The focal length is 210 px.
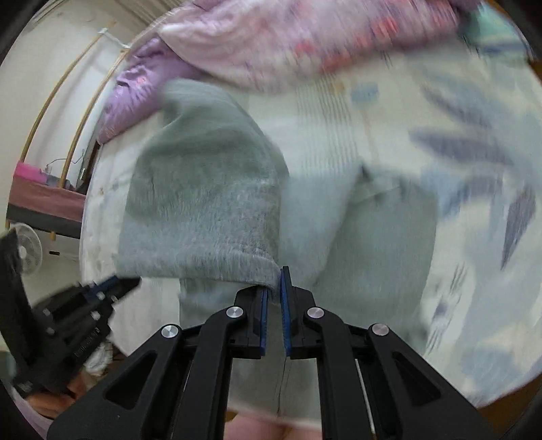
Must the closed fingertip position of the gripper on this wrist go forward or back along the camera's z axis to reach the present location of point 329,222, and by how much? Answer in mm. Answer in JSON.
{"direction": "forward", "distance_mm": 170}

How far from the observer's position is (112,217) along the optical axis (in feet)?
1.980

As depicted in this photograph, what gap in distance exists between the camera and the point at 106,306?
124 mm

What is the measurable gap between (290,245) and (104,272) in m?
0.715

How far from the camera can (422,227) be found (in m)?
0.241

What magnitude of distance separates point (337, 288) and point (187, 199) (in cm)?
23.9

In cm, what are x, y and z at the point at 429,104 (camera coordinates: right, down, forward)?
(29.7, -21.9, 25.8)

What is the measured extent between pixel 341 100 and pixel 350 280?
1.051ft

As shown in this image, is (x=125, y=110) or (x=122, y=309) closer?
(x=122, y=309)

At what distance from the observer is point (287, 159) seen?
35.5 cm

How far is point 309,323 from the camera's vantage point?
6.9 centimetres

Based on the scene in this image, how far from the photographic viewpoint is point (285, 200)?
0.333 m

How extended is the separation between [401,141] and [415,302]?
0.251 metres

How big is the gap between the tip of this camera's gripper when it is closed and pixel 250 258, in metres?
0.033

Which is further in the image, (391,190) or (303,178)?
(303,178)

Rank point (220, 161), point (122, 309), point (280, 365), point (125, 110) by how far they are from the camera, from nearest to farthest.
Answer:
point (220, 161) → point (280, 365) → point (122, 309) → point (125, 110)

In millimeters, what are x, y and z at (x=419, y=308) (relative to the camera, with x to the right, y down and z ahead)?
(213, 124, 222)

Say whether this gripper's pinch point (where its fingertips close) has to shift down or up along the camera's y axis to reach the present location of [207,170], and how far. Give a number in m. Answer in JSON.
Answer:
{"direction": "up", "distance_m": 0.070}

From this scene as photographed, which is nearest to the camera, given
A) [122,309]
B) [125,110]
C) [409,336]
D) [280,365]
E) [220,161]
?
[220,161]

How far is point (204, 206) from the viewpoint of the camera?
4.92 inches

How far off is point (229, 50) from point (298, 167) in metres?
0.386

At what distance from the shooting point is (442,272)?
0.219 meters

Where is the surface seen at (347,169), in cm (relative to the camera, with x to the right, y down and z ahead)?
(12.1, -8.2, 30.7)

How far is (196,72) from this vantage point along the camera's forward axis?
1.604 feet

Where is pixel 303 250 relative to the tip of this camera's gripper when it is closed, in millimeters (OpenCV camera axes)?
(48, 7, 172)

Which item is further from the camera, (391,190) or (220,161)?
(391,190)

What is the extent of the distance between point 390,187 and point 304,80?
11.26 inches
